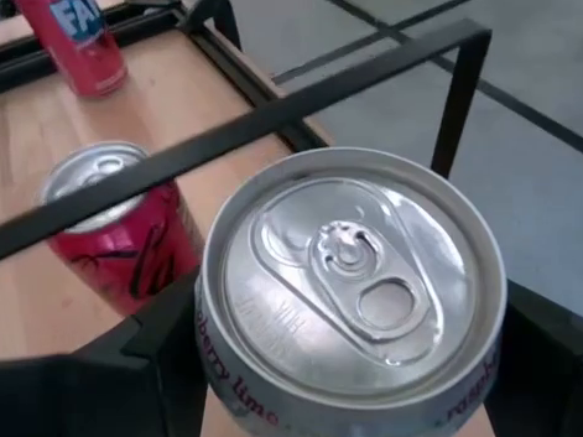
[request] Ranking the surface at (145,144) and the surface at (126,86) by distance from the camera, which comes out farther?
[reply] surface at (126,86)
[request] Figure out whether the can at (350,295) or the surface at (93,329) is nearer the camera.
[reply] can at (350,295)
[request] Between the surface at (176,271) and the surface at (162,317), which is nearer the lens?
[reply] surface at (162,317)
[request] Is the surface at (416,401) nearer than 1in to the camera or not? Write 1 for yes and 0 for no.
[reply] 0
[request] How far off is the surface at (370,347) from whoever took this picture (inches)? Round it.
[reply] 3
